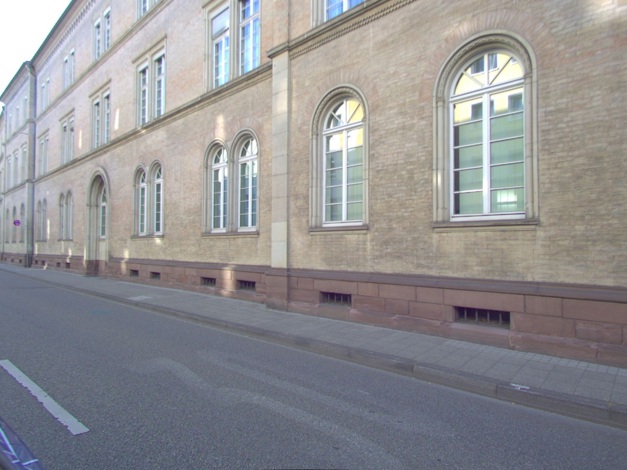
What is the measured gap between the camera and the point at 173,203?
1329cm

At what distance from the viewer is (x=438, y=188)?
6454 mm

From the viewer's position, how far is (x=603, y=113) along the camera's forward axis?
4.99 meters

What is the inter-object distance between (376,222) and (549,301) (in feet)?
9.95

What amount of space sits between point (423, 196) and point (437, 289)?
153 centimetres

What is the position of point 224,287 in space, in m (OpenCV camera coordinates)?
(-2.50, 1.42, 10.96)

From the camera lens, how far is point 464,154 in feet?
22.5

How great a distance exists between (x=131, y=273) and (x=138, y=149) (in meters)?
4.81

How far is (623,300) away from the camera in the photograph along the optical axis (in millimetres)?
4721

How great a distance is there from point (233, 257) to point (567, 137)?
26.7 feet

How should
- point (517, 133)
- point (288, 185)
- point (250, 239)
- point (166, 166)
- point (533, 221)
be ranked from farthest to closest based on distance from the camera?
1. point (166, 166)
2. point (250, 239)
3. point (288, 185)
4. point (517, 133)
5. point (533, 221)

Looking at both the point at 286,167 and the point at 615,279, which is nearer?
the point at 615,279

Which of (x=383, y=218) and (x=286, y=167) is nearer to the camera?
(x=383, y=218)

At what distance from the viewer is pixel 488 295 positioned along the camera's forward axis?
5788mm

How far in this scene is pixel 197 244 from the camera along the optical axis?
478 inches

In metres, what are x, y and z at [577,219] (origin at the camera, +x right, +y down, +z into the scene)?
(3.44, -0.20, 5.15)

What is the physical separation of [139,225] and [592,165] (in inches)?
592

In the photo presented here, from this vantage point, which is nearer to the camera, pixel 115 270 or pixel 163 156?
pixel 163 156

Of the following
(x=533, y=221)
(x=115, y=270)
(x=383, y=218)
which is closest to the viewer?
(x=533, y=221)

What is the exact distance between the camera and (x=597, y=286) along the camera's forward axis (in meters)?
4.99

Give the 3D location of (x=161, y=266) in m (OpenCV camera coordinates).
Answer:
(-5.33, 1.10, 13.66)

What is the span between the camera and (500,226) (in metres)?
5.78

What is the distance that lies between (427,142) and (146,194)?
11.6m
